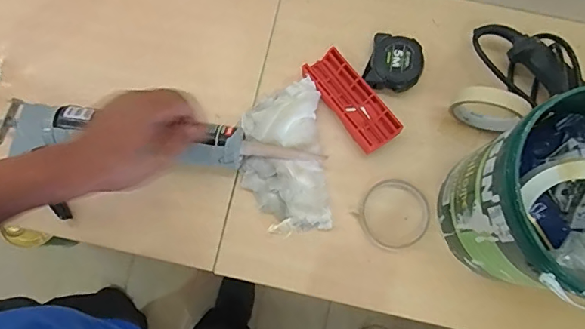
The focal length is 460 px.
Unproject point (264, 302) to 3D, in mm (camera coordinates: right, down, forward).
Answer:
(-79, 396, 1304)

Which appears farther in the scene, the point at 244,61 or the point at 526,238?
the point at 244,61

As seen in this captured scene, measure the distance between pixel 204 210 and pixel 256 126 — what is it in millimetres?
124

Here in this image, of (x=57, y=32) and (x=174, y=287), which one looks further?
(x=174, y=287)

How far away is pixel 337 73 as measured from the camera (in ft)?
1.901

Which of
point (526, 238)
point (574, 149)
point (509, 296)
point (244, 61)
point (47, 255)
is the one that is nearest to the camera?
point (526, 238)

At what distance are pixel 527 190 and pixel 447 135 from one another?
19.5 centimetres

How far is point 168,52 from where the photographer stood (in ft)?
2.054

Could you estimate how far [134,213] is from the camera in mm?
567

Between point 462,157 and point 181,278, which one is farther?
point 181,278

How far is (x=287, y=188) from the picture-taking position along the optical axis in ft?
1.799

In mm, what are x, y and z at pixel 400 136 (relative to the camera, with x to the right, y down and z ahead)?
(139, -35, 584)

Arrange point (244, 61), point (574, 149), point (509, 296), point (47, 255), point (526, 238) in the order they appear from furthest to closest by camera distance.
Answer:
point (47, 255), point (244, 61), point (509, 296), point (574, 149), point (526, 238)

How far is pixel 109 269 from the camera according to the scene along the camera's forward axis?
4.280ft

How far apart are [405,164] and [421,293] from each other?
0.157m

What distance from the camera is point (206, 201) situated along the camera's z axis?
22.38 inches

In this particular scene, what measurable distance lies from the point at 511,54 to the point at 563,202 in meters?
0.220

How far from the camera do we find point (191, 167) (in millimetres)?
569

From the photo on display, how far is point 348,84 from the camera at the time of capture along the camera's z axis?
0.573m

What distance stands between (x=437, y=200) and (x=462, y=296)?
0.383 feet

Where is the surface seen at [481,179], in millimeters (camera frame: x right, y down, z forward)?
(177, 14, 428)

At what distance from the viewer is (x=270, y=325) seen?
1.305 m

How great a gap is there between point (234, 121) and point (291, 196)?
0.399 ft
